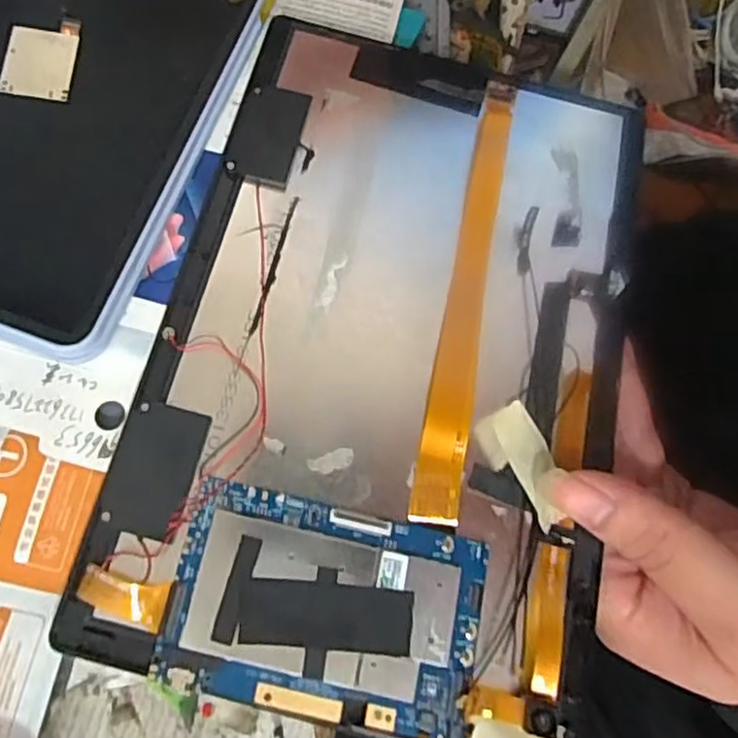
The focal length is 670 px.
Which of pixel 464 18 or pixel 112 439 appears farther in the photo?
pixel 464 18

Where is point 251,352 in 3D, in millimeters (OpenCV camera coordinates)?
(-41, -7, 229)

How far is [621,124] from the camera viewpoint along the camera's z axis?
0.266 meters

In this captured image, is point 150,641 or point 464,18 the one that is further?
point 464,18

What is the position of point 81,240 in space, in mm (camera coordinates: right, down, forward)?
(-103, -46, 226)

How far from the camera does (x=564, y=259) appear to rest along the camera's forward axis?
252 millimetres

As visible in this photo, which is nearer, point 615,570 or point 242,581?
point 242,581

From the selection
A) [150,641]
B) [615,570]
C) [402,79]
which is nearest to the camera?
[150,641]

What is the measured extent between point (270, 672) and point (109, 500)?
70mm

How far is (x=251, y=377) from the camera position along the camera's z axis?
22.8cm

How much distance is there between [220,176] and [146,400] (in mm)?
88

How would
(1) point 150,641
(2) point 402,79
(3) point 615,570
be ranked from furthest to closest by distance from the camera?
(2) point 402,79
(3) point 615,570
(1) point 150,641

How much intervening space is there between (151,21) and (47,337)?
137 mm

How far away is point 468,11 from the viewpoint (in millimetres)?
288

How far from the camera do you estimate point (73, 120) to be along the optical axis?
0.767ft

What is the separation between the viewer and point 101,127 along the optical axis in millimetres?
236

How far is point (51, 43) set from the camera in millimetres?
235

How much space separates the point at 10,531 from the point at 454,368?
15.4cm

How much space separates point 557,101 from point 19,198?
0.211 m

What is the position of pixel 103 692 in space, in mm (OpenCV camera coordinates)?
(-83, 97, 216)

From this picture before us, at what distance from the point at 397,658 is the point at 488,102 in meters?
0.202

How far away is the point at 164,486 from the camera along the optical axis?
0.697 feet

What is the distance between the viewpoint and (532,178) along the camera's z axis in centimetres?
25.8
